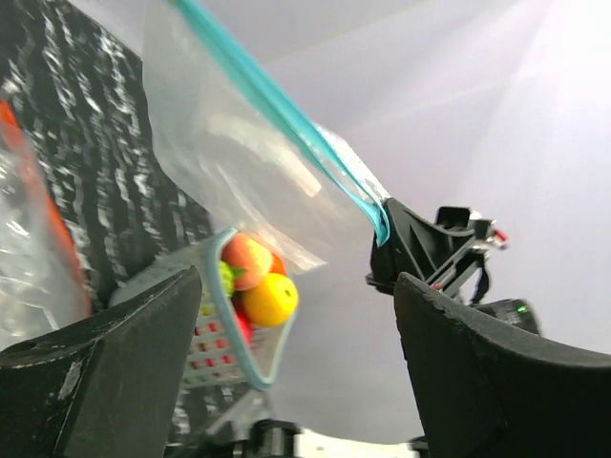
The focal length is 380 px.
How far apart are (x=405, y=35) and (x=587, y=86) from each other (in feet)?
1.249

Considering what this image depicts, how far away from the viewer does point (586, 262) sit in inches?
28.09

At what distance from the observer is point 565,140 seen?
0.734m

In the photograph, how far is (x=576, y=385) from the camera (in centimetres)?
5.1

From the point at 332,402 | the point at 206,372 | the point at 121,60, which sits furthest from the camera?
the point at 332,402

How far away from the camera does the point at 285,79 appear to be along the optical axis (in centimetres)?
91.0

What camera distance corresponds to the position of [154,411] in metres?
0.106

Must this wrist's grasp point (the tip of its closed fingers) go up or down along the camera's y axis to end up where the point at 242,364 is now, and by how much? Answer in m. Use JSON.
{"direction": "down", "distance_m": 0.130}

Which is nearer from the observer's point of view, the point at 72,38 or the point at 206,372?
the point at 206,372

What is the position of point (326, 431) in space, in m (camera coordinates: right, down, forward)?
(0.061, 0.442, 0.820)

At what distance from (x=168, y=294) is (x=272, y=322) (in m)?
0.446

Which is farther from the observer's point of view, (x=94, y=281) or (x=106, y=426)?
(x=94, y=281)

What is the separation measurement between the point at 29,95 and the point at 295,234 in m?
0.382

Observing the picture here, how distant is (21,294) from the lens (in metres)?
0.276

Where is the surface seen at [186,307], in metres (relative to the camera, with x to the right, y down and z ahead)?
(-0.040, 0.027, 0.135)

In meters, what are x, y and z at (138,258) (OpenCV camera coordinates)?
(-0.244, 0.041, 0.570)

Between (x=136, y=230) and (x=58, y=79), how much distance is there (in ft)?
0.766

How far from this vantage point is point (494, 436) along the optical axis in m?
0.072

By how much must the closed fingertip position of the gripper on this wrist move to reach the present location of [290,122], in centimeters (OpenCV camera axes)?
(-0.3, -9.0, 9.5)

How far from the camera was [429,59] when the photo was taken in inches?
32.21

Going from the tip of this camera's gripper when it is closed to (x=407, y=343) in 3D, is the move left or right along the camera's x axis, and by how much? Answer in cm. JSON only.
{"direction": "right", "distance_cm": 4.0}

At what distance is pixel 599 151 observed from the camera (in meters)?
0.720

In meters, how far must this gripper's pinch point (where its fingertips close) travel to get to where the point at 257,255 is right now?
0.362

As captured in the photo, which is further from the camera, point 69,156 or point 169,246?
point 169,246

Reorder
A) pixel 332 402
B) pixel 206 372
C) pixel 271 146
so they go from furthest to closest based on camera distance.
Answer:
pixel 332 402 > pixel 206 372 > pixel 271 146

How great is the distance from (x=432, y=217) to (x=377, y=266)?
19.43 inches

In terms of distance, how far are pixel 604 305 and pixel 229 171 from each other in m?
0.776
